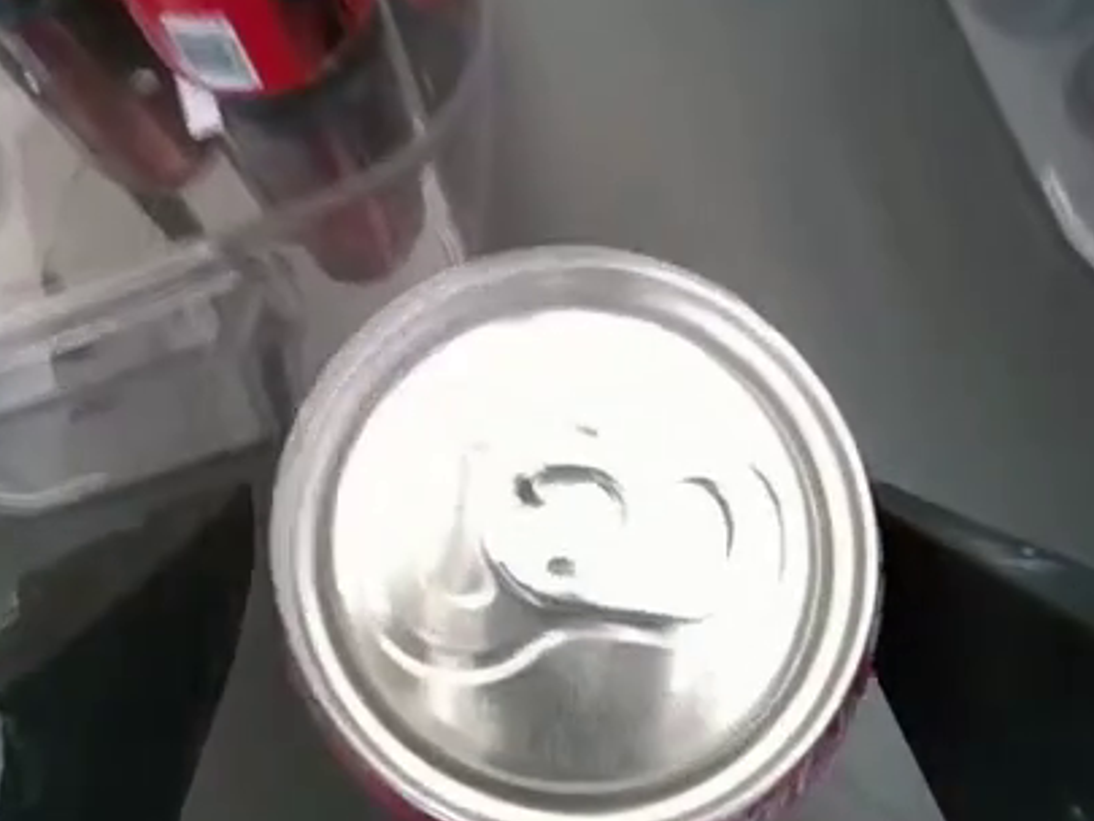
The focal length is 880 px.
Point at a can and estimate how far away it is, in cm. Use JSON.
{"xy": [574, 527], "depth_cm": 8.5}
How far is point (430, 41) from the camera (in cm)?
25.5
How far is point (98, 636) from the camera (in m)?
0.068
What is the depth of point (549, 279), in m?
0.093
